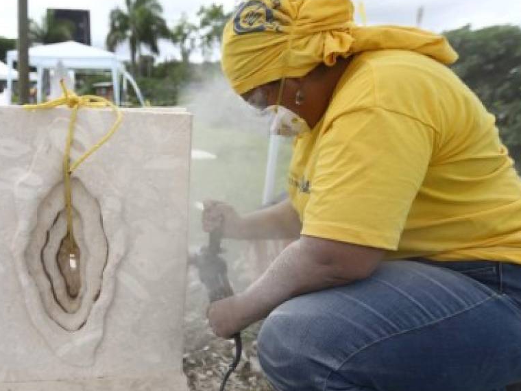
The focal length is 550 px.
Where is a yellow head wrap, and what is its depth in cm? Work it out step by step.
Pixel: (308, 35)
Edges: (222, 36), (443, 36)
Size in the image = 443 − 222 = 221 px
True size ≈ 36.9 cm
Depth = focal length × true size / size in the image = 550 × 36.9 / 221 = 91.8 cm
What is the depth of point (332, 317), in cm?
89.5
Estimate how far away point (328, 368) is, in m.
0.894
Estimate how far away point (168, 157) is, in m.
1.115
